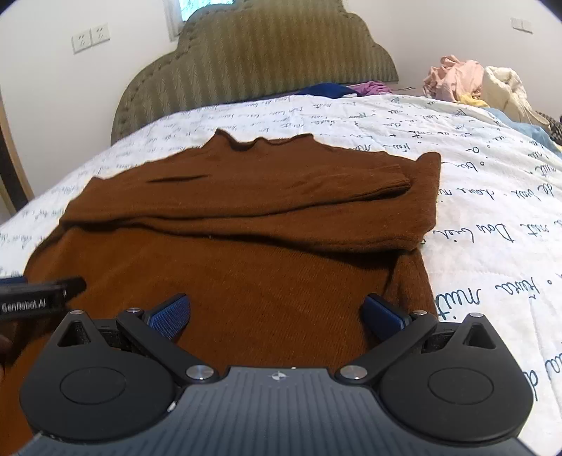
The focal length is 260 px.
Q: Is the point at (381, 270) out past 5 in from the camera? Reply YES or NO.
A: YES
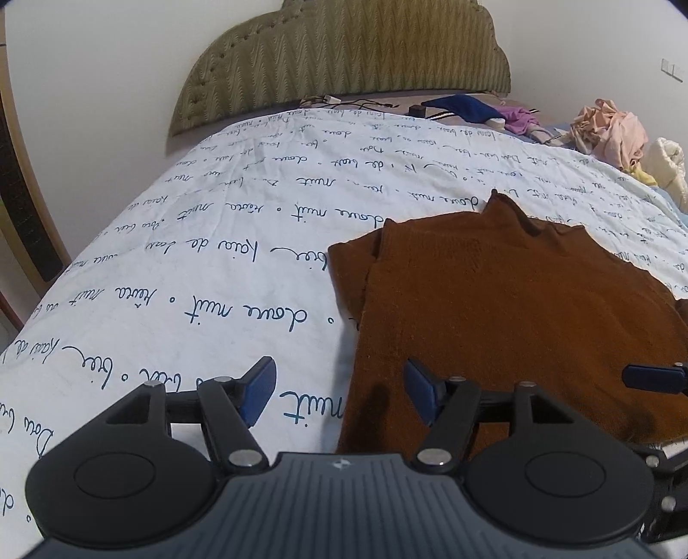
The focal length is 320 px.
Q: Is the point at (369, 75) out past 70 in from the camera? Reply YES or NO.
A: NO
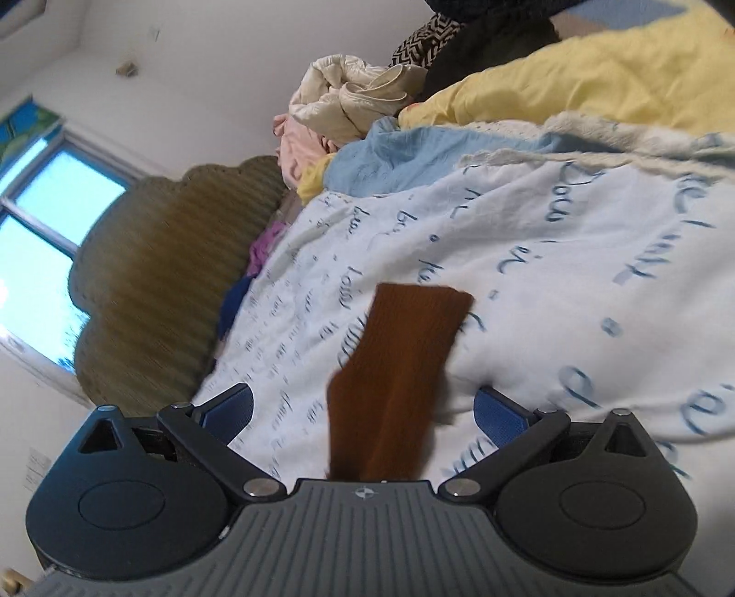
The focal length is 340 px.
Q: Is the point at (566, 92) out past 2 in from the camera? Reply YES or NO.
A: YES
